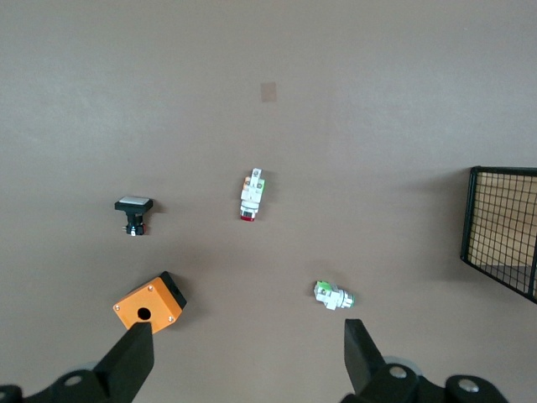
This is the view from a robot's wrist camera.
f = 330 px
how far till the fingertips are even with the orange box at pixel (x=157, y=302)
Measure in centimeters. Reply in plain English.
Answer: Counting only the direction the gripper points, the orange box at pixel (x=157, y=302) is ahead of the jaw tips by 33.1 cm.
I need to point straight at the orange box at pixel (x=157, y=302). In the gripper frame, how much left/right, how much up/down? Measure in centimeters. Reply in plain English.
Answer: The sideways and vertical offset from the gripper's axis to the orange box at pixel (x=157, y=302) is 16.8 cm to the left and 11.9 cm down.
